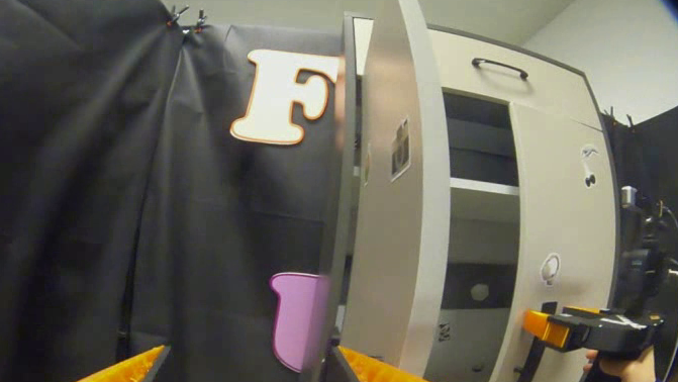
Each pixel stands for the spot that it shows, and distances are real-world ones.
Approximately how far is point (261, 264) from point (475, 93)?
1.948 feet

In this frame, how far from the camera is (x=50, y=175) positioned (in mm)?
338

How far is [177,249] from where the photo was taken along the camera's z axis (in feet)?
2.11

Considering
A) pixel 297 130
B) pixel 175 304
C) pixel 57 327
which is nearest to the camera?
pixel 57 327

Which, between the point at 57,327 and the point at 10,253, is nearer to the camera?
the point at 10,253

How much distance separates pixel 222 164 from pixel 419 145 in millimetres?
645

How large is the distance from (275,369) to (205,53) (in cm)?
98.7

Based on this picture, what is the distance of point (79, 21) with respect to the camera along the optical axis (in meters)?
0.34

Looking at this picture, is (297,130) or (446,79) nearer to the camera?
(446,79)

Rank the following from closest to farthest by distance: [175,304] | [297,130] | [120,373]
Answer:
[120,373], [175,304], [297,130]

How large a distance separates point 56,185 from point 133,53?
384mm

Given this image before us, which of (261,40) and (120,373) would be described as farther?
(261,40)

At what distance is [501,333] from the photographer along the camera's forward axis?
642 mm

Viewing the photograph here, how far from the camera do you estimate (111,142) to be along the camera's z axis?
0.50m

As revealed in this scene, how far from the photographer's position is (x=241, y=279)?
0.69 m

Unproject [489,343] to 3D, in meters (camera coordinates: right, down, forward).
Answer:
(0.389, 0.390, 0.638)

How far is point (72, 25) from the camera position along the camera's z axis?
1.067ft

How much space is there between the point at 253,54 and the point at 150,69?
287 mm

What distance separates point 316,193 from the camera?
739 mm

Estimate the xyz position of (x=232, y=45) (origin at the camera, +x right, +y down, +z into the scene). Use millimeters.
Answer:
(-274, -476, 800)

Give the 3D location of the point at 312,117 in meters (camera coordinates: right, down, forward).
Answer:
(-0.058, -0.201, 0.762)

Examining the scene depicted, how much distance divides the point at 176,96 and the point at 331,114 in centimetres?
39.9

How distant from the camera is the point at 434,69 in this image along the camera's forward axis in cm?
17.5
